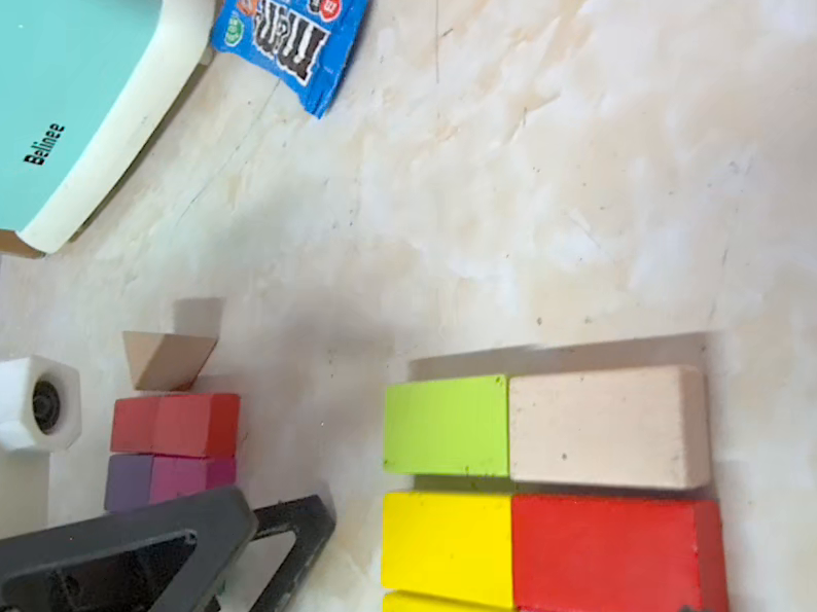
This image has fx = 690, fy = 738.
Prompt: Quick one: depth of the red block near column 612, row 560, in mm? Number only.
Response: 188

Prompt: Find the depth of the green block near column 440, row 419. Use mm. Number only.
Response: 239

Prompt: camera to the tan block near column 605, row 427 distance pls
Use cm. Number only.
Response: 19.7

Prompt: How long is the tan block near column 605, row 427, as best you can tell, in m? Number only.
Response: 0.060

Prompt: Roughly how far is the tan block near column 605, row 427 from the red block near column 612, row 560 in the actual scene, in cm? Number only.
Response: 3.3

